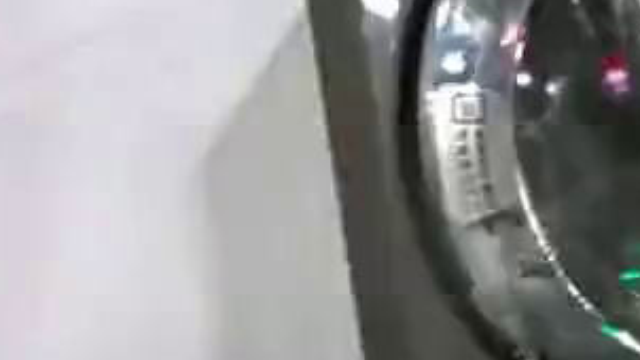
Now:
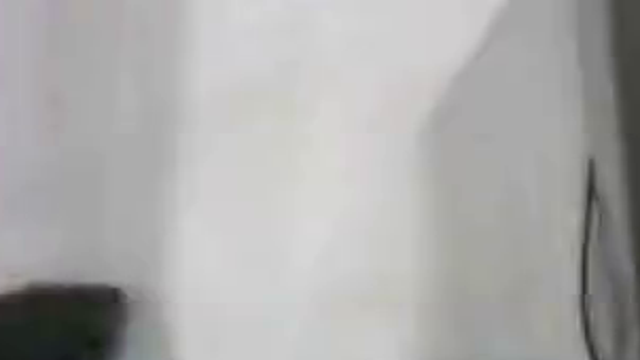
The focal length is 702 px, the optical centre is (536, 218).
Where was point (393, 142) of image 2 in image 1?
[161, 187]
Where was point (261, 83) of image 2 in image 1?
[1, 126]
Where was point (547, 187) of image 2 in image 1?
[332, 227]
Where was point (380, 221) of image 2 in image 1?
[149, 271]
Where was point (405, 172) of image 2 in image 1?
[176, 218]
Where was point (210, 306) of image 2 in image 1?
out of view
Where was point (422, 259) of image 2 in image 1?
[199, 309]
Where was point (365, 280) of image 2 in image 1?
[133, 336]
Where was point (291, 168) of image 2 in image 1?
[40, 218]
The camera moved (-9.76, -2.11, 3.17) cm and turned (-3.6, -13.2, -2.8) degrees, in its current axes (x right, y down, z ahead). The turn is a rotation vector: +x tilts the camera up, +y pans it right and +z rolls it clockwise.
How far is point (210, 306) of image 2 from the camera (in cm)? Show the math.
Match in image 1: out of view, so can't triangulate
Estimated depth ~ 141.8 cm
